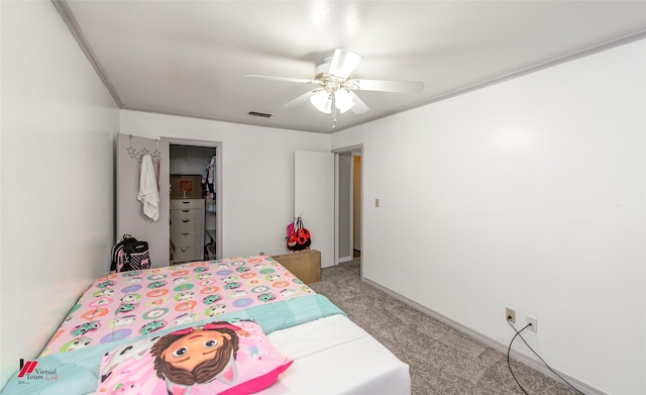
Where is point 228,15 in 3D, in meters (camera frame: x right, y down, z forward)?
(-0.54, -1.03, 1.51)

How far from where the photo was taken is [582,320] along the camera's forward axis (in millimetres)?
1865

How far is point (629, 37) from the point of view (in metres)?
1.65

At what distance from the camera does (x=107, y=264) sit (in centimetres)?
273

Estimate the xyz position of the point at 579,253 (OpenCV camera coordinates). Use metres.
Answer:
(1.82, 0.39, 1.88)

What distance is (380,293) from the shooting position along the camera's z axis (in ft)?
11.6

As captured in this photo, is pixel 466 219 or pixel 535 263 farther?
pixel 466 219

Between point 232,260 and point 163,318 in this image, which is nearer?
point 163,318

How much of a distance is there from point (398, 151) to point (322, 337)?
98.9 inches

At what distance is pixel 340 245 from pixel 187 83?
352cm

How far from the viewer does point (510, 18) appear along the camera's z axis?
1510 mm

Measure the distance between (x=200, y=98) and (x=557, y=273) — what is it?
364cm

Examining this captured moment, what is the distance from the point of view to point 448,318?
8.95 ft

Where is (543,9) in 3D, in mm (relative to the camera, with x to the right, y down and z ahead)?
(1191, -1014, 1432)

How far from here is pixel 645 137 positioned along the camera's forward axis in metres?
1.62

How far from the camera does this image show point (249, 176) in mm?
4047

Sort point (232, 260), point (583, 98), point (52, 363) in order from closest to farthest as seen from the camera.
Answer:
point (52, 363)
point (583, 98)
point (232, 260)

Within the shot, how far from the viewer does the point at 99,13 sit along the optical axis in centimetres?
150

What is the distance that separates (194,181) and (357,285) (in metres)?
3.60

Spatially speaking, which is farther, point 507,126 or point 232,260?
point 232,260

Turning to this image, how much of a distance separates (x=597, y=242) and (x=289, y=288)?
7.17 feet

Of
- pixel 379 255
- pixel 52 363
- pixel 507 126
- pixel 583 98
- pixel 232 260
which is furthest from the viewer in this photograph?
pixel 379 255

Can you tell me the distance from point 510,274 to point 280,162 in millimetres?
3300
